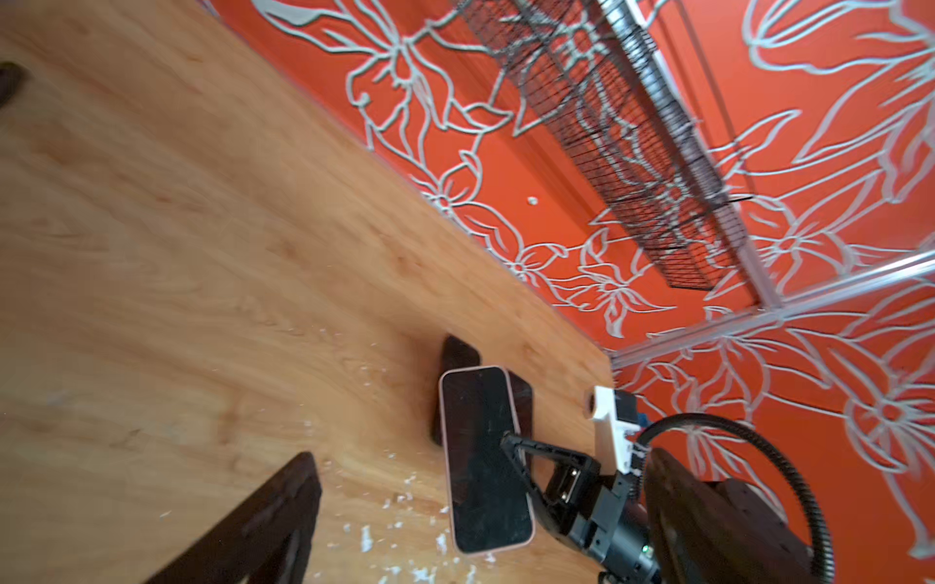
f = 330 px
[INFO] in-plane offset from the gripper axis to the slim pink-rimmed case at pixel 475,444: 0.3 cm to the right, then 18.8 cm down
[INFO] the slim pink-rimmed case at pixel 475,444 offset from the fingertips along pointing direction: 15.7 cm
